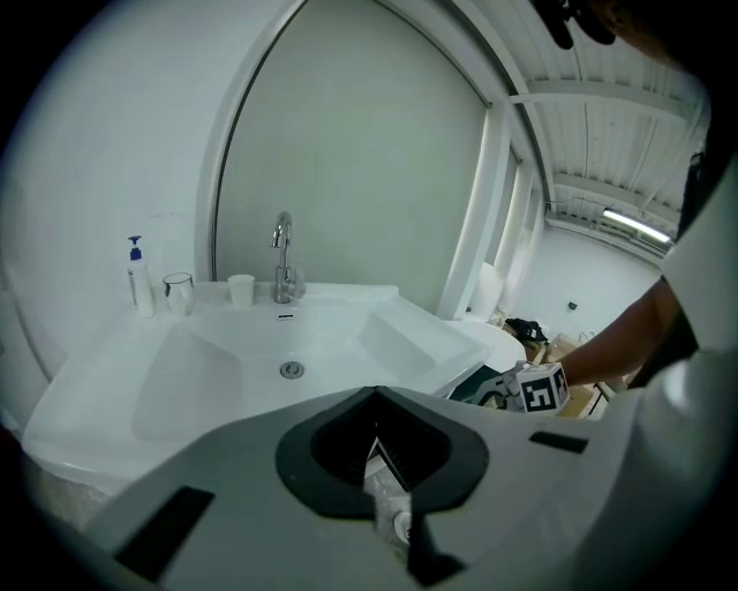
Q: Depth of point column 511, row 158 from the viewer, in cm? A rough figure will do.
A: 143 cm
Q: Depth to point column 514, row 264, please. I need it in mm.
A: 2392 mm
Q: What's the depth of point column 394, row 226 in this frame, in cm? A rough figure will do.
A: 93 cm
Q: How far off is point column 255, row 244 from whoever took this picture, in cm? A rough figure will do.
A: 58 cm
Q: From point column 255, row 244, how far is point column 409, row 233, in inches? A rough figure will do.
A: 32 in
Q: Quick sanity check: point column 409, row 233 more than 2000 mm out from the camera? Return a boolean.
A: false
